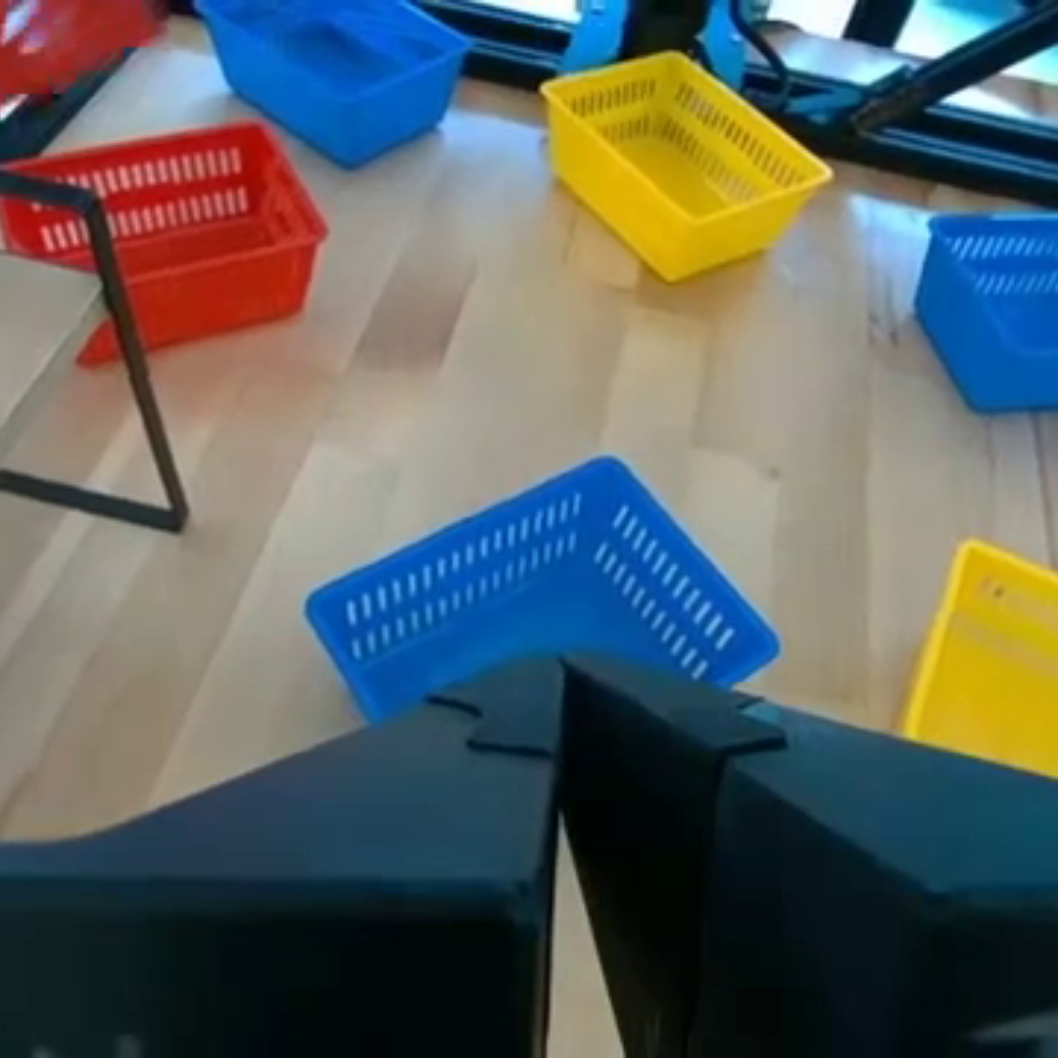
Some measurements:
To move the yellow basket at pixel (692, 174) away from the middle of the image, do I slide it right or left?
Right.

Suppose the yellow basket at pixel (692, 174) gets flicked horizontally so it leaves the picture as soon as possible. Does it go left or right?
Right.

